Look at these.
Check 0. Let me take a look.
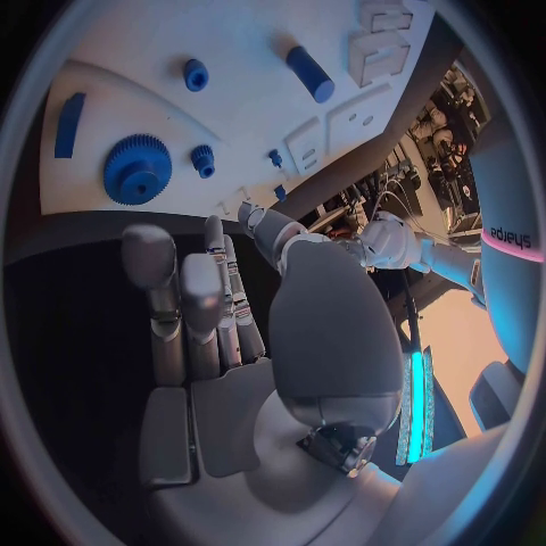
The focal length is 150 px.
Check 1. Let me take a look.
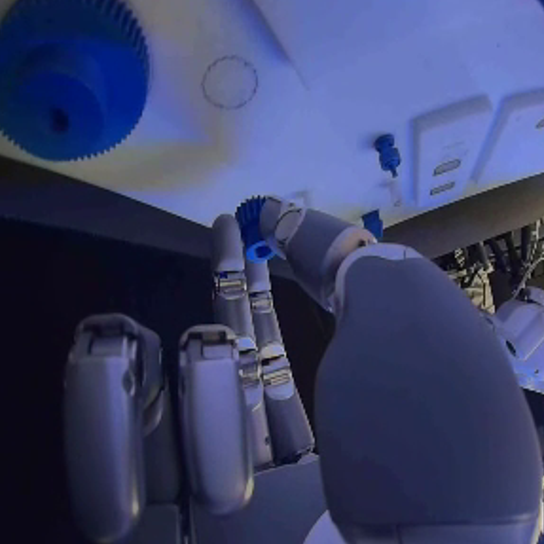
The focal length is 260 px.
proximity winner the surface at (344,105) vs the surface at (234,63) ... The surface at (234,63).
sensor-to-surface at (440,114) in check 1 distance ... 12.6 centimeters.
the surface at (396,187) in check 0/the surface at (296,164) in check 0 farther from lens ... The surface at (396,187) in check 0.
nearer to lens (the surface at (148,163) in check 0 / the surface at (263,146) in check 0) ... The surface at (148,163) in check 0.
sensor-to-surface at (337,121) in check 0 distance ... 16.3 centimeters.
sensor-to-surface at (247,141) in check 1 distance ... 13.6 centimeters.
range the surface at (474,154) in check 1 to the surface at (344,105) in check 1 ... 13.0 centimeters.
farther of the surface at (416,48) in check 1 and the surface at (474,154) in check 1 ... The surface at (474,154) in check 1.
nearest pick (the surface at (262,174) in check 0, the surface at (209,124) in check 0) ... The surface at (209,124) in check 0.
